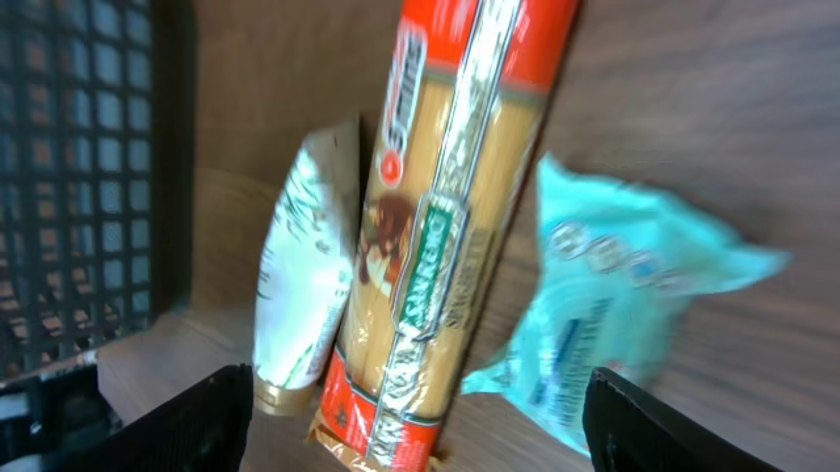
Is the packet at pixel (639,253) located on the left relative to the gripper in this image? no
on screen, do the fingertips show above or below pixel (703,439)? above
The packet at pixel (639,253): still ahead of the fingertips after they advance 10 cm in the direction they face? no
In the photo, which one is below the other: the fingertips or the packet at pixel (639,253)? the fingertips
